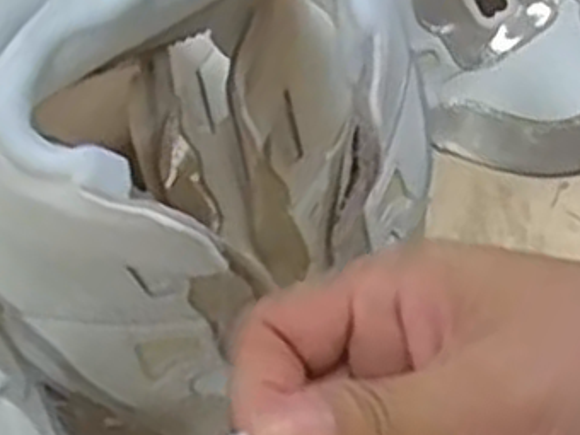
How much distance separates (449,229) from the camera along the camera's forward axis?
20.13 inches

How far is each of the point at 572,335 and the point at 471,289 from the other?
26mm

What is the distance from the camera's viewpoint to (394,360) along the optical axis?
10.20 inches

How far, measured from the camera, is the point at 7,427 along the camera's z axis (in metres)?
0.33

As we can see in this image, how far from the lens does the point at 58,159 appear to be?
337 millimetres

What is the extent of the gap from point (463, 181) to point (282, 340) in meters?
0.28

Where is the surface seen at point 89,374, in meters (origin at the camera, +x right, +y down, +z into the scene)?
(-0.069, 0.055, 0.407)

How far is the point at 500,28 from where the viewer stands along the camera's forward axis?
53.7cm

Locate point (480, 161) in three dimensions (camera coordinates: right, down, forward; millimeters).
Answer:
(92, -27, 530)

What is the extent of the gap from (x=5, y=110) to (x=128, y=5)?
1.84 inches

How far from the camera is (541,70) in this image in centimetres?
53.4

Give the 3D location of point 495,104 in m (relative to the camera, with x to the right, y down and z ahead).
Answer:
(0.099, -0.054, 0.525)

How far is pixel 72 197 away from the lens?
1.108 feet

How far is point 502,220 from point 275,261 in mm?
123

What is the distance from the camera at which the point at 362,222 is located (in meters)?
0.42

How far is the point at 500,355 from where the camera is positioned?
0.780ft

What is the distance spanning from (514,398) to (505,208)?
28.6 centimetres
